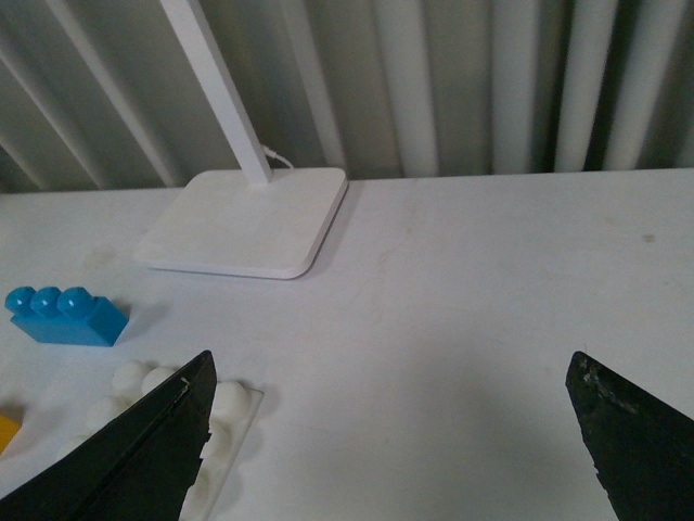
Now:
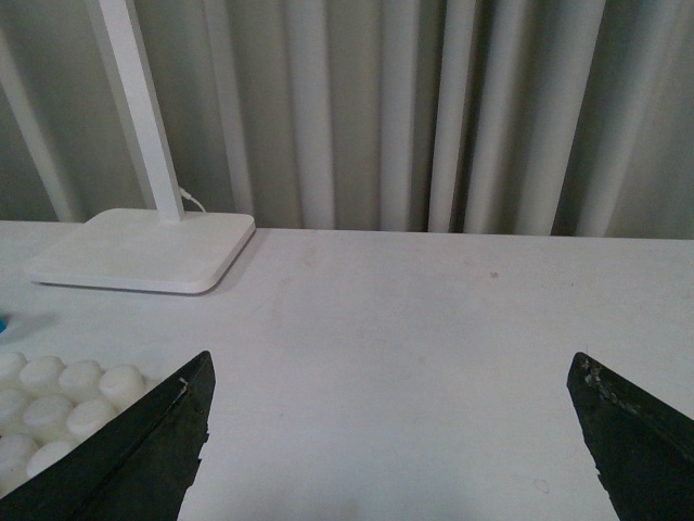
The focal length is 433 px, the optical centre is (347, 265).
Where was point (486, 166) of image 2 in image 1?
[645, 82]
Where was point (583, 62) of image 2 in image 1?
out of view
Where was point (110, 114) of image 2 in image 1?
[183, 71]
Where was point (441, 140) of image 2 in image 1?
[578, 53]
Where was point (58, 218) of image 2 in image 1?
[162, 181]
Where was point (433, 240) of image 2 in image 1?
[564, 187]
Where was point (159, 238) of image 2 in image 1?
[251, 208]
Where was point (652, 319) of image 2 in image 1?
out of view
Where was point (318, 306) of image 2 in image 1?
[422, 292]
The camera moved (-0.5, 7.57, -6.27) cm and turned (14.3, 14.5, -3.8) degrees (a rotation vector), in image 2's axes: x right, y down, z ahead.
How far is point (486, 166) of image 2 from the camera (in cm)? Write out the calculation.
Match in image 1: (645, 82)
Lens distortion: small
Without the rotation = (645, 82) rotated by (-14.3, -14.5, 3.8) degrees = (499, 227)
Shift in y = 227 - 166 = 61 px
Pixels from centre = 227 - 265 = -38 px
Depth = (focal length · move down - pixels from centre · move ahead) / shift = (433 · 7.57 - (-38) · (-6.27)) / 61 = (3277.81 - 238.26) / 61 = 3039.55 / 61 = 49.8 cm
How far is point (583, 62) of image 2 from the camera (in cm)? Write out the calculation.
Match in image 1: out of view, so can't triangulate
Estimated depth ≈ 42.9 cm
